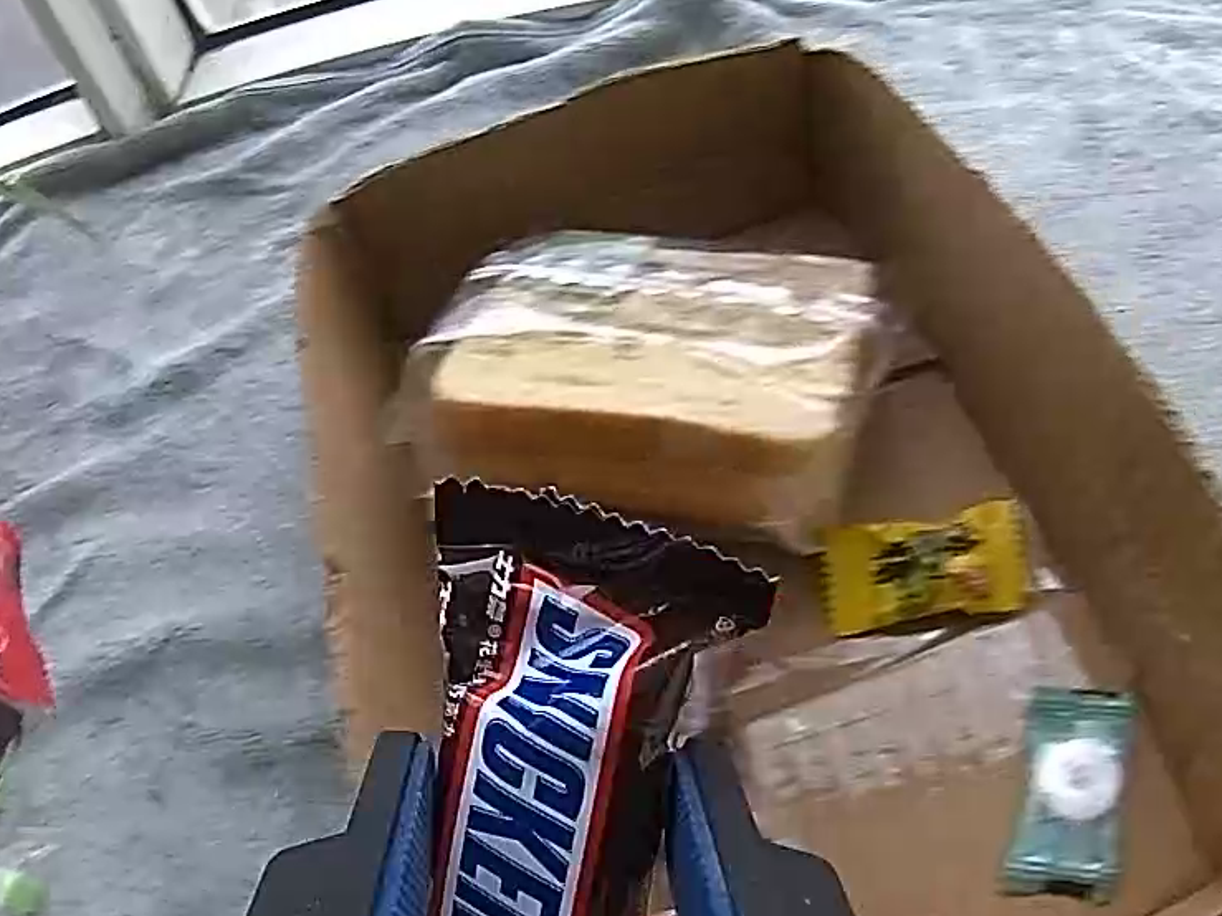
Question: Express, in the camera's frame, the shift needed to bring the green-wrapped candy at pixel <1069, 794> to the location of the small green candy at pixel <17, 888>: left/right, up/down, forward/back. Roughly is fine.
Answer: 10 inches to the left, 2 inches down and 2 inches forward

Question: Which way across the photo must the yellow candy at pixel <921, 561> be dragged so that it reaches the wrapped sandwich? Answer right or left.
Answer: left

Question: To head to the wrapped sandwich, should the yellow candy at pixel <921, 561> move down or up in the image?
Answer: up

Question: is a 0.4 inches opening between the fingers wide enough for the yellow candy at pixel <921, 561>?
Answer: nope

